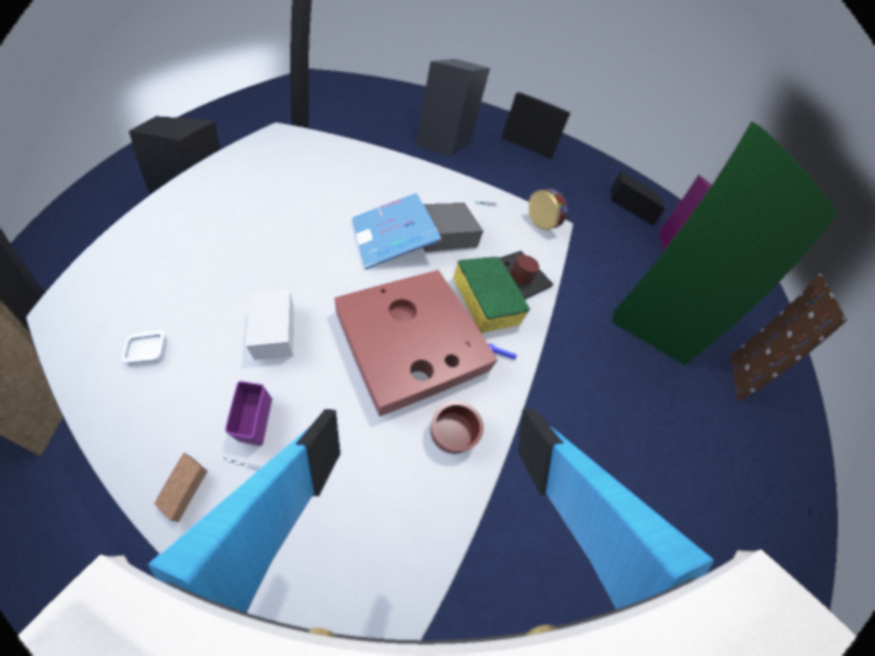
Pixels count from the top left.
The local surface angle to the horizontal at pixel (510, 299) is 0°.
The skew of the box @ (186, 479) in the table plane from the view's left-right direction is 67°.
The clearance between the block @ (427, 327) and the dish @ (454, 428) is 22 millimetres.
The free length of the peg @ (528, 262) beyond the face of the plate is 33 millimetres.
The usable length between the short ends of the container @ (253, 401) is 60 millimetres.
